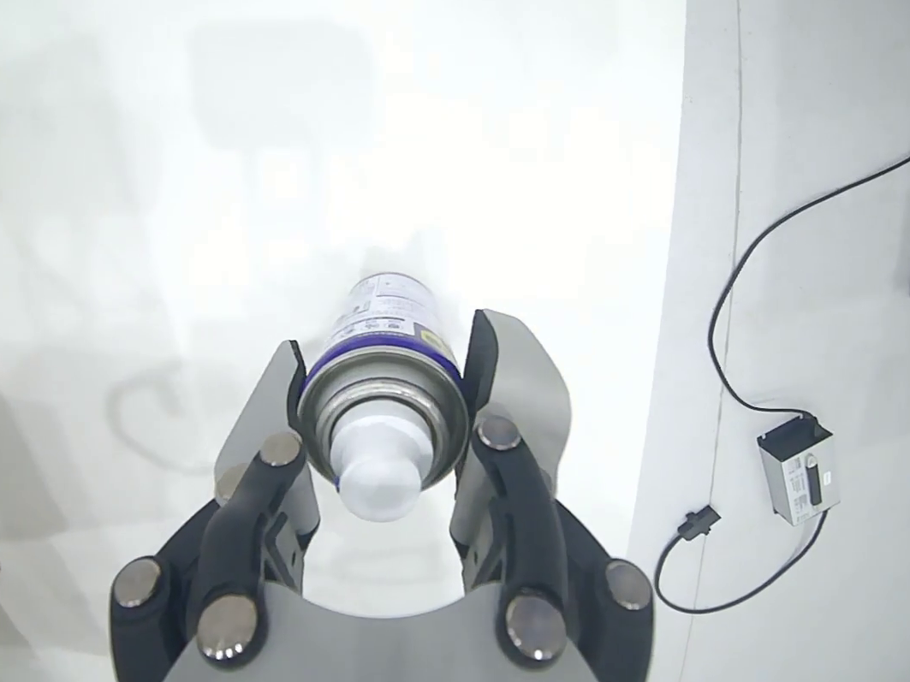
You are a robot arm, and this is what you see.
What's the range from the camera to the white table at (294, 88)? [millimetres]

157 millimetres

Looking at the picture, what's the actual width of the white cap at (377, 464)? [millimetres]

21 millimetres

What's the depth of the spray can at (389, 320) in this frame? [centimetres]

10.8 centimetres

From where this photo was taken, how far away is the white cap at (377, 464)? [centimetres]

7.7 centimetres

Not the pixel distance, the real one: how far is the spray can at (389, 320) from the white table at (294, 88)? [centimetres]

11.0 centimetres

